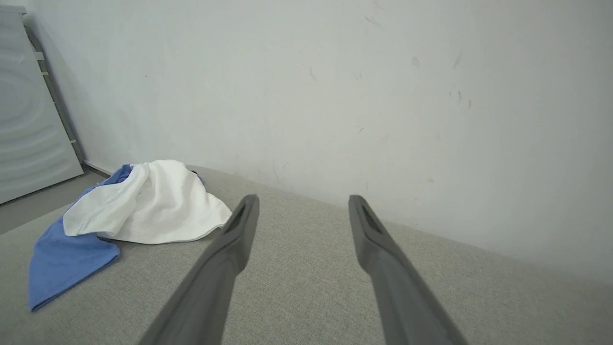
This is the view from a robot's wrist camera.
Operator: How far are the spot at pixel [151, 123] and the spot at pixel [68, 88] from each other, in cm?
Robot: 79.1
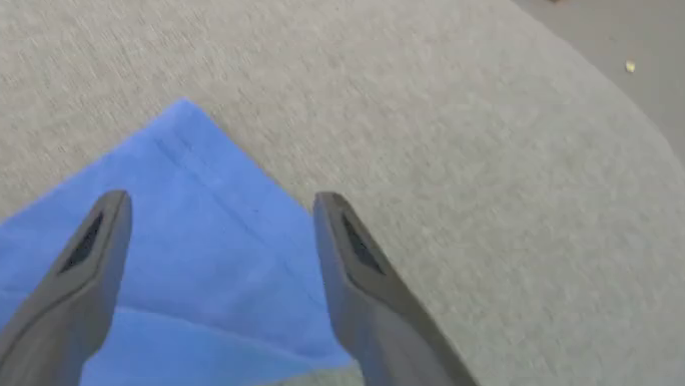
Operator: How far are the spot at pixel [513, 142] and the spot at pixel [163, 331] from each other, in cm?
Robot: 14.6
